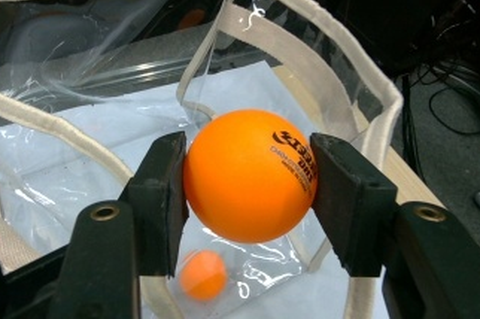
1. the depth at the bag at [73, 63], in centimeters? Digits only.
24.0
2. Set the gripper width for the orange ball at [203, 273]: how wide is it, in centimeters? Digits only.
3.7
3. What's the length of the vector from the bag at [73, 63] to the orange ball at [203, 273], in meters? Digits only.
0.191
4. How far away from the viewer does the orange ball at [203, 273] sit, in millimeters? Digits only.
259
